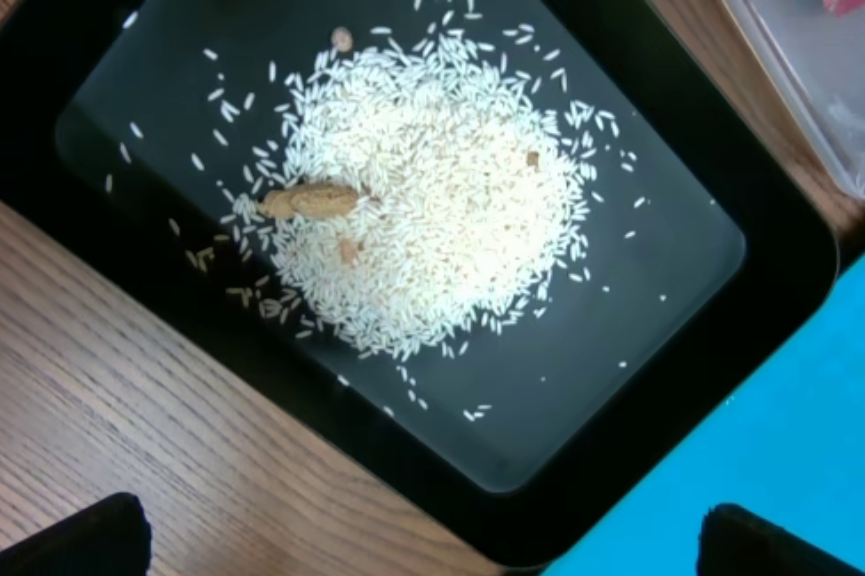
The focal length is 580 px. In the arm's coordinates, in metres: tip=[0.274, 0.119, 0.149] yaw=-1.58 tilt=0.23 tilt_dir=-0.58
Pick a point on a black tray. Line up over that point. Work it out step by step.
Black tray: pixel (517, 479)
Going straight down, the gripper lands at: (378, 307)
Offset right in the picture ~ 0.066 m
Offset up in the picture ~ -0.086 m
Picture right, in the arm's axes = (cos(yaw), sin(yaw)) = (cos(-1.58), sin(-1.58)) = (-0.009, -1.000)
Picture up, in the arm's axes = (-sin(yaw), cos(yaw)) = (1.000, -0.009)
Move = offset right * picture right + offset up * picture up = 0.066 * (-0.009, -1.000) + (-0.086) * (1.000, -0.009) = (-0.087, -0.065) m
New position = tip + move = (0.274, 0.119) + (-0.087, -0.065) = (0.187, 0.054) m
Length of the move = sqrt((-0.087)**2 + (-0.065)**2) = 0.109 m
Lined up before the move (within 0.02 m)? 0.109 >= 0.02, so no
